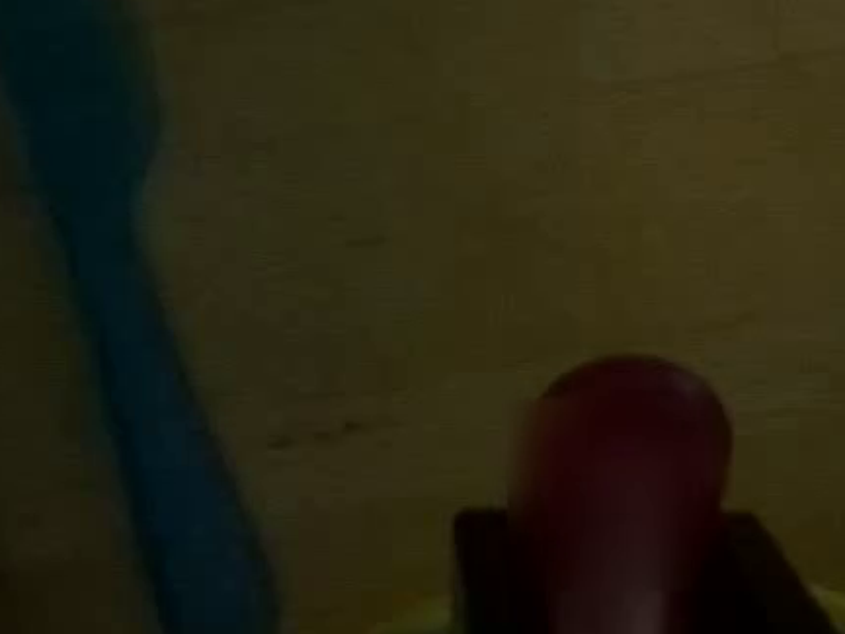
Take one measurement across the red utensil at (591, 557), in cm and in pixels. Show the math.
Actual size ≈ 1.9 cm
Edge pixels: (522, 544), (697, 579)
Apparent size = √((697 - 522)² + (579 - 544)²) = 178 px
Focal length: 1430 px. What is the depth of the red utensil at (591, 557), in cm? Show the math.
Depth = focal length × actual size / apparent size = 1430 × 1.9 / 178 = 15.3 cm
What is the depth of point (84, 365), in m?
0.252
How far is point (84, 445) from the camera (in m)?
0.259
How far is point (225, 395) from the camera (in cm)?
25.7
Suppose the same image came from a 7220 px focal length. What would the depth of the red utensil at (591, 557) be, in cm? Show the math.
Depth = focal length × actual size / apparent size = 7220 × 1.9 / 178 = 77.1 cm
